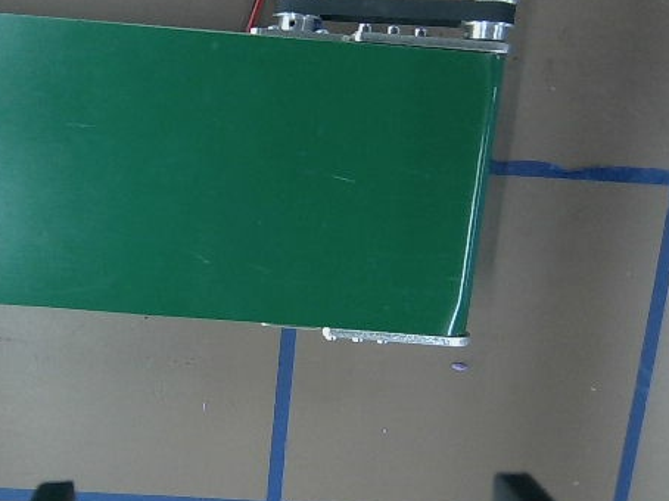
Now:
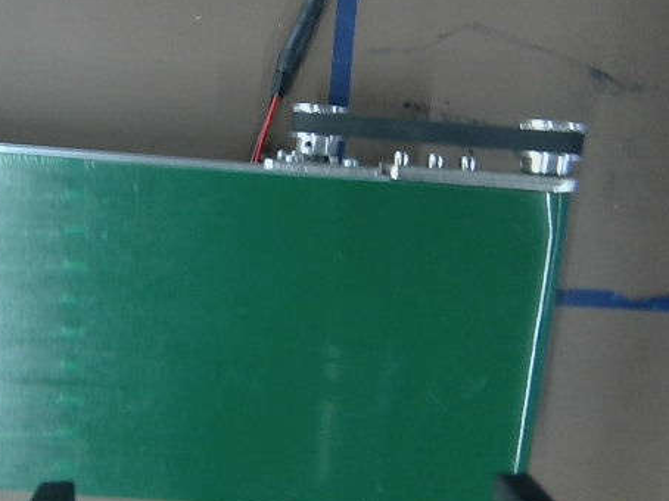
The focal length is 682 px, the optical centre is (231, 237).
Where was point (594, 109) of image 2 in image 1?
[533, 4]
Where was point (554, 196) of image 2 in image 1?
[491, 57]
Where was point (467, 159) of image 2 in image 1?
[420, 30]
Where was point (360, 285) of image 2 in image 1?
[330, 134]
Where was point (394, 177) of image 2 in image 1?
[357, 40]
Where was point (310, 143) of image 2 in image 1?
[291, 22]
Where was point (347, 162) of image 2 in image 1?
[319, 31]
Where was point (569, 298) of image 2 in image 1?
[513, 168]
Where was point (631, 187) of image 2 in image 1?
[566, 72]
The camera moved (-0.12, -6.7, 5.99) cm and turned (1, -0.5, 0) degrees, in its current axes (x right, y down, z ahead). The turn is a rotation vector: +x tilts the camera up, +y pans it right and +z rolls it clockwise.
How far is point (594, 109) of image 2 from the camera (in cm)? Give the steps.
Same point in image 1: (533, 4)
Lens distortion: small
Without the rotation = (533, 4) rotated by (-1, 0.5, 0) degrees = (538, 16)
Shift in y = 16 - 109 = -93 px
Pixels from centre = 16 - 237 = -221 px
Depth = (focal length × move down - pixels from centre × move ahead) / shift = (682 × (-6.7) - (-221) × 5.99) / (-93) = (-4569.4 - (-1323.79)) / (-93) = -3245.61 / (-93) = 34.9 cm
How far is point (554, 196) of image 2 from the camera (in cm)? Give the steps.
Same point in image 1: (491, 57)
Lens distortion: small
Without the rotation = (491, 57) rotated by (-1, 0.5, 0) degrees = (497, 69)
Shift in y = 69 - 196 = -127 px
Pixels from centre = 69 - 237 = -168 px
Depth = (focal length × move down - pixels from centre × move ahead) / shift = (682 × (-6.7) - (-168) × 5.99) / (-127) = (-4569.4 - (-1006.32)) / (-127) = -3563.08 / (-127) = 28.1 cm
